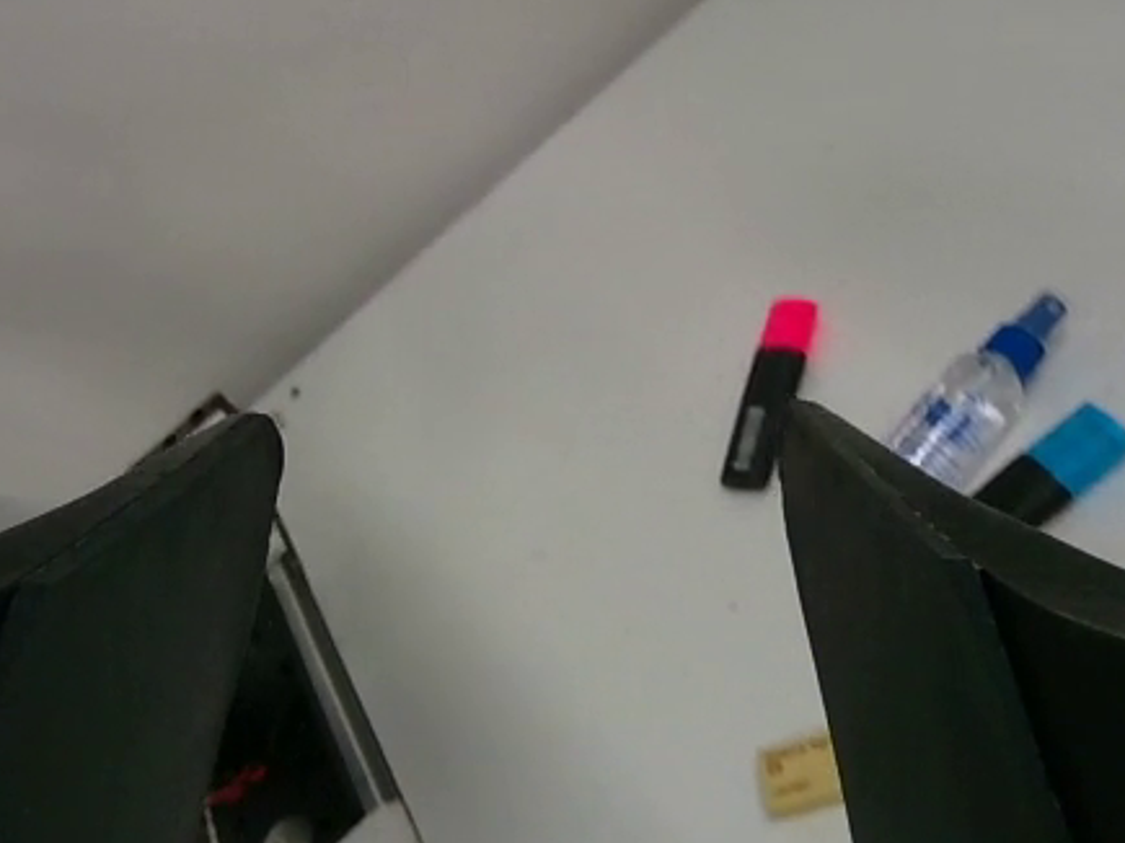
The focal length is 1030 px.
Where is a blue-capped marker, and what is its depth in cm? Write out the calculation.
Pixel: (1051, 458)
Edge pixels: (1034, 442), (1079, 496)
Span in pixels = √((1079 − 1034)² + (496 − 442)²) = 70 px
Physical span ≈ 2.5 cm
Distance from the camera = focal length × physical span ÷ span in pixels = 1030 × 2.5 ÷ 70 = 36.8 cm
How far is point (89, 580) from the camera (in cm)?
9.0
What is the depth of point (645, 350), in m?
0.57
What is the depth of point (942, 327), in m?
0.47
